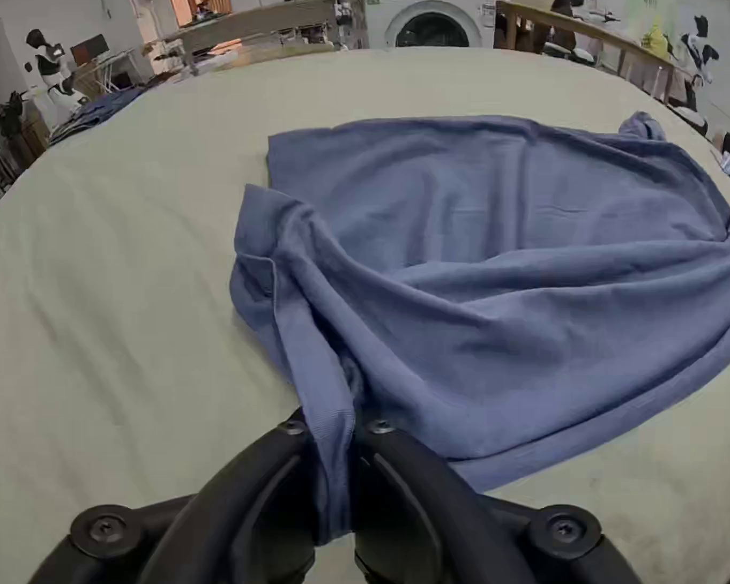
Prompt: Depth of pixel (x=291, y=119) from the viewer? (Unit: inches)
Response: 13 in

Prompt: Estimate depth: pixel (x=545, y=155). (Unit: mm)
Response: 204 mm

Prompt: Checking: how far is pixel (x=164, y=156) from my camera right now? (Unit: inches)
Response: 12 in

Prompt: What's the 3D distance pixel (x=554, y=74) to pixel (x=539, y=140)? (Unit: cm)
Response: 58 cm

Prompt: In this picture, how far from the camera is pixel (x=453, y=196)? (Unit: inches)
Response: 7 in

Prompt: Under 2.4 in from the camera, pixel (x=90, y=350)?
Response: No

